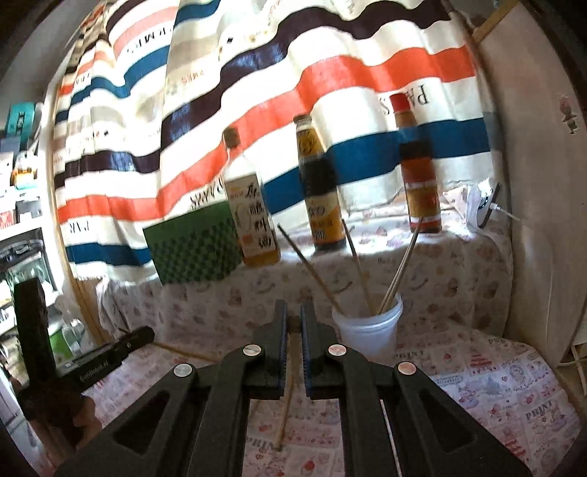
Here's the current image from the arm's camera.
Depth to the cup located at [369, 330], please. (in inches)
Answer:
9.9
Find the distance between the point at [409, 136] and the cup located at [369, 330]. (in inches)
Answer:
12.4
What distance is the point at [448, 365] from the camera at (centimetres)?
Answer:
22.8
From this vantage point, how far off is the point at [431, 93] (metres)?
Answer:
0.248
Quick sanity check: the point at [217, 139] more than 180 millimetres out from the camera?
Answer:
yes
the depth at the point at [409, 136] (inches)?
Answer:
12.4
